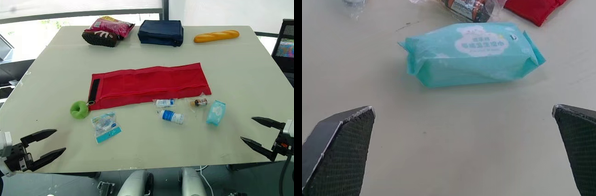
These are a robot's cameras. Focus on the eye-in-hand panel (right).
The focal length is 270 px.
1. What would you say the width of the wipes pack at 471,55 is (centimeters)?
About 5.0 centimeters.
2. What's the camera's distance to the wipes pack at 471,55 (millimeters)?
About 195 millimeters.
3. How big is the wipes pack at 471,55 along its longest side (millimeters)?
About 106 millimeters.
